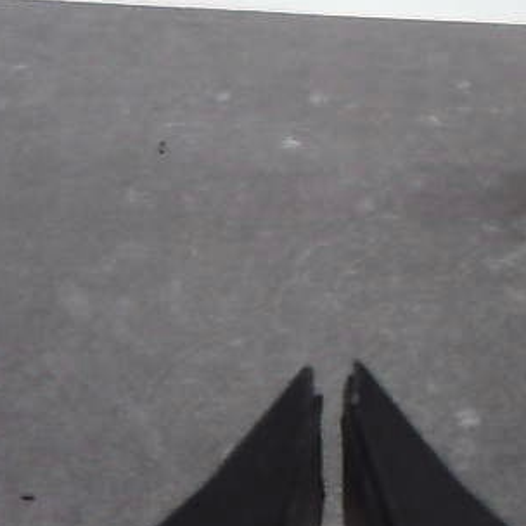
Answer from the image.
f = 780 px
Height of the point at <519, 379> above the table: 0 mm
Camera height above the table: 212 mm
